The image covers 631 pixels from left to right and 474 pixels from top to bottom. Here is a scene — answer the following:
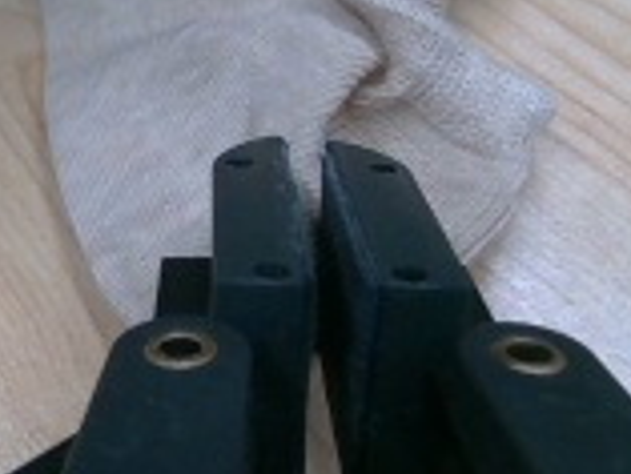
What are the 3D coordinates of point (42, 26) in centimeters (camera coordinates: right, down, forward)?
(-4.5, -3.5, 13.9)

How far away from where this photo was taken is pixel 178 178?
112 mm

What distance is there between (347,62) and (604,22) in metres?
0.048

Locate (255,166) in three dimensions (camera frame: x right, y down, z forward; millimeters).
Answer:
(-7, -8, 96)

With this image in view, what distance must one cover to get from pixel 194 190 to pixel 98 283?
1.7 cm

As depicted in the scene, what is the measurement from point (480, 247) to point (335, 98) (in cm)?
2.7

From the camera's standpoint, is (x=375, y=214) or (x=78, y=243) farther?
(x=78, y=243)

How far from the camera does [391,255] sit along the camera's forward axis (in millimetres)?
79

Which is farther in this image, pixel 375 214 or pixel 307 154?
pixel 307 154

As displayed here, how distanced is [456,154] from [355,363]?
0.153 ft

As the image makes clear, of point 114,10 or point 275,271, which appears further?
point 114,10

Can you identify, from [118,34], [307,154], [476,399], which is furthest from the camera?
[118,34]

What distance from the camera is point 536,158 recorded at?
0.123m

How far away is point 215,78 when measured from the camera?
12.4 centimetres

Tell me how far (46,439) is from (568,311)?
70 millimetres

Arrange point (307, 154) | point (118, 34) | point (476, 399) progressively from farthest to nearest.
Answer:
point (118, 34), point (307, 154), point (476, 399)

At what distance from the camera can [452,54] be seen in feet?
0.414

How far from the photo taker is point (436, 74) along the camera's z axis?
0.124m

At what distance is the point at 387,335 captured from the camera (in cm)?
7.5

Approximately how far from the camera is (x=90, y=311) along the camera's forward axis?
112 mm

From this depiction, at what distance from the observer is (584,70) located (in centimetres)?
14.0

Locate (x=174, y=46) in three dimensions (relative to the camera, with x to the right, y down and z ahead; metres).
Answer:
(-0.021, -0.029, 0.129)

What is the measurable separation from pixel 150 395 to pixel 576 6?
11.1cm
